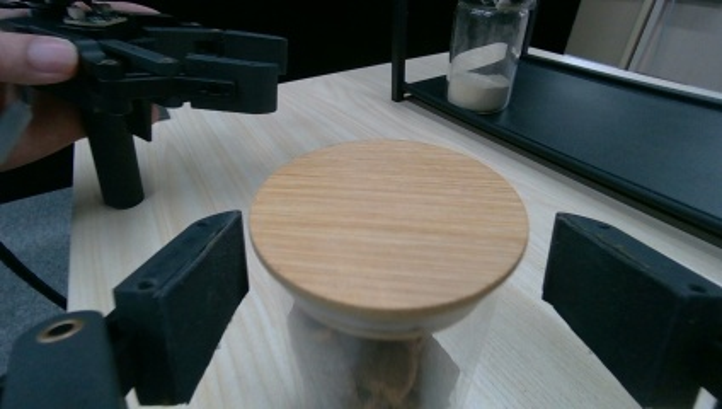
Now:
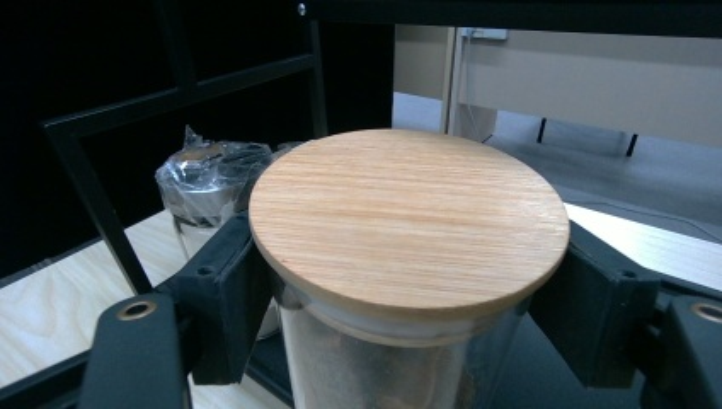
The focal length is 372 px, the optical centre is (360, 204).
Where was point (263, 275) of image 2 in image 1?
on the gripper
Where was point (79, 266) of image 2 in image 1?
[342, 78]
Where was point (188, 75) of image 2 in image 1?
out of view
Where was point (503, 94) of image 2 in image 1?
[701, 65]
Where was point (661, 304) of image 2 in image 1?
on the gripper
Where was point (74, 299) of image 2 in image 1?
[345, 89]
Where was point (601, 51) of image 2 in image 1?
out of view
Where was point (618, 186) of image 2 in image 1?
out of view
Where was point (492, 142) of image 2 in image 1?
hidden
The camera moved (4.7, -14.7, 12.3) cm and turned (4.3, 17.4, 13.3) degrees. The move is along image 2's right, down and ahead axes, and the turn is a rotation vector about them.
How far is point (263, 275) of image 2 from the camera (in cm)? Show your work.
In image 1: it moves with the camera, so can't triangulate
Depth by eye ≈ 8.3 cm
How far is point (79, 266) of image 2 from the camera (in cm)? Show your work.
In image 1: (342, 78)
Lens distortion: small
Without the rotation = (342, 78) rotated by (-4.3, -17.4, -13.3) degrees = (198, 122)
Disparity in y = 122 − 266 = -144 px
Pixels from centre = 122 − 204 = -82 px
Depth = (focal length × move down − pixels from centre × move ahead) / disparity = (372 × (-14.7) − (-82) × 12.3) / (-144) = (-5468.4 − (-1008.6)) / (-144) = -4459.8 / (-144) = 31.0 cm
